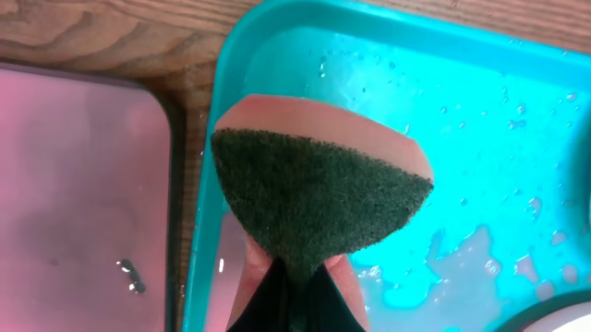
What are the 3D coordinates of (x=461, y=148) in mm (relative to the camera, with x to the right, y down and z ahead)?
(104, -12, 189)

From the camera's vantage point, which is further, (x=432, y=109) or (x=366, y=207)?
(x=432, y=109)

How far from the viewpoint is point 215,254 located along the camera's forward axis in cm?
20.6

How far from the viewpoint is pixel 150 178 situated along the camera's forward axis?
191mm

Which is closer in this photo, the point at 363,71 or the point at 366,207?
the point at 366,207

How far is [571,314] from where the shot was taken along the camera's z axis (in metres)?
0.219

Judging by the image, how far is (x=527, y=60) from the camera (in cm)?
16.8

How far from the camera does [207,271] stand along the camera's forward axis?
0.673 feet

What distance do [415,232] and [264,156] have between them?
6.33 inches

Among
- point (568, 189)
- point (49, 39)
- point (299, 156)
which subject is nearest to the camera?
point (299, 156)

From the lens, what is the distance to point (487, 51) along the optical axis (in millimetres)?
167

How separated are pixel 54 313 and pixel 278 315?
0.244 meters

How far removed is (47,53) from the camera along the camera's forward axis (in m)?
0.173

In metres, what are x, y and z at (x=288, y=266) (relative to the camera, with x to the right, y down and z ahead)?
(-0.002, 0.028, 0.084)

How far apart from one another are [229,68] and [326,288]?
0.129 m

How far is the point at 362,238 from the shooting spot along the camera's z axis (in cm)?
8.6

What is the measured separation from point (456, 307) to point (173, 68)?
0.257m

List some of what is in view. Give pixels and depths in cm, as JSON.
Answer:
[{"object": "sponge", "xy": [318, 199], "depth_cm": 8.2}, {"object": "pink tray", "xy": [83, 184], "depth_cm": 19.1}]
